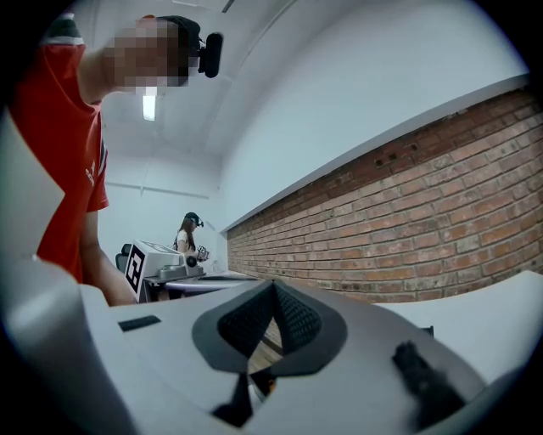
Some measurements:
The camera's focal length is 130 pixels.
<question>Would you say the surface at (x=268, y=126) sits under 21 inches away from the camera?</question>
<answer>no</answer>
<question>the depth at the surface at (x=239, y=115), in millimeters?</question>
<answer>Approximately 1820 millimeters.</answer>
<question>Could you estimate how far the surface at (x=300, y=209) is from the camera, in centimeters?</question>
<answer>Roughly 93 centimeters from the viewpoint.</answer>
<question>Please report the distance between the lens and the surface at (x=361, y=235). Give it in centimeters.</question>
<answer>Maybe 57 centimeters.</answer>
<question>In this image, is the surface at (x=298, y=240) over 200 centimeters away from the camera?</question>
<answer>no</answer>
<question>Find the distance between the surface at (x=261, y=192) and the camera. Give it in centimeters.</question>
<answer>It's 115 centimeters away.</answer>
